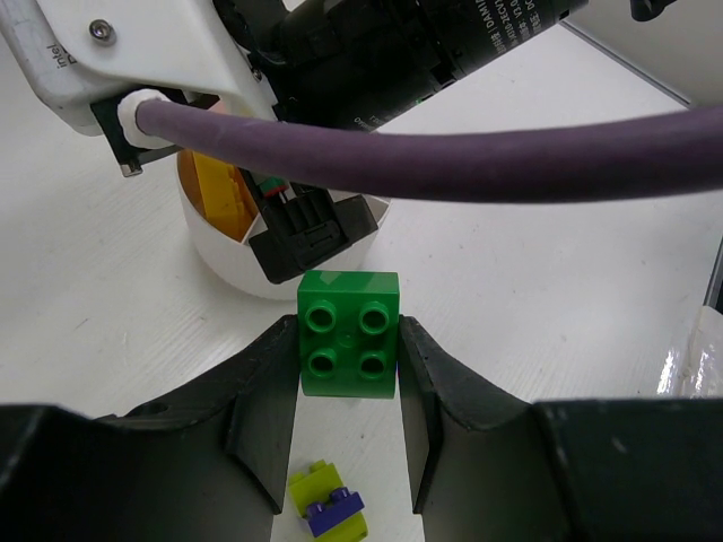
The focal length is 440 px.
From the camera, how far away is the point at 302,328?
0.14 m

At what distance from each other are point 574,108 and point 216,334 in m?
0.51

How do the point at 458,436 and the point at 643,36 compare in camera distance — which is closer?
the point at 458,436

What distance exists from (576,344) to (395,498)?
216 mm

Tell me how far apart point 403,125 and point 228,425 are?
44.6cm

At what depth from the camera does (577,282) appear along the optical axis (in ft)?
1.42

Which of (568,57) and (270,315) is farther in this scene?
(568,57)

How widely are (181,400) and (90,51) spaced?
84 millimetres

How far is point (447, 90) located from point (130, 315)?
412 mm

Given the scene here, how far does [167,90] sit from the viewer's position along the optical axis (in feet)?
0.36

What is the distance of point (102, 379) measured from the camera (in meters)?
0.30

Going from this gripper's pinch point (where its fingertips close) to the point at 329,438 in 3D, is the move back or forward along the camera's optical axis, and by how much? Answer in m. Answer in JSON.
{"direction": "forward", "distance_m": 0.167}

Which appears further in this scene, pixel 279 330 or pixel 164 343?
pixel 164 343

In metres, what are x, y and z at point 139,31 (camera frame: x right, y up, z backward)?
(-0.054, 0.058, -0.104)

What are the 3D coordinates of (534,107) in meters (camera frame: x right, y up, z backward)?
(0.208, 0.207, -0.538)

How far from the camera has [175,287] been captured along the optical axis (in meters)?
0.34

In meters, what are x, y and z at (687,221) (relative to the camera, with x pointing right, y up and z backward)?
(0.376, 0.065, -0.510)

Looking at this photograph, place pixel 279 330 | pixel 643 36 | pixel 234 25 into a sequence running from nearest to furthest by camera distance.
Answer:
pixel 279 330
pixel 234 25
pixel 643 36

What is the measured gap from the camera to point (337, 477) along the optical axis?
277 millimetres

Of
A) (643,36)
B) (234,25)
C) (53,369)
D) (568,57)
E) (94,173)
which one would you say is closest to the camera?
(234,25)

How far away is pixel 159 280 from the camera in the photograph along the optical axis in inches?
13.36

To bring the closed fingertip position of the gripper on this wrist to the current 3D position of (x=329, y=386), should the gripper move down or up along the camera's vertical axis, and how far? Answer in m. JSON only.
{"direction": "down", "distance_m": 0.019}

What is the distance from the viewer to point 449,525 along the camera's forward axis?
0.237ft

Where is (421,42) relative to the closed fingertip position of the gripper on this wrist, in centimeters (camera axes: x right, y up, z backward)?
(2.5, 9.7, -0.1)

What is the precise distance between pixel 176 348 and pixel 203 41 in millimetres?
257

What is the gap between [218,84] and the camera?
112 mm

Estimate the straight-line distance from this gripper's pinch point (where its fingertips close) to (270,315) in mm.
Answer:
210
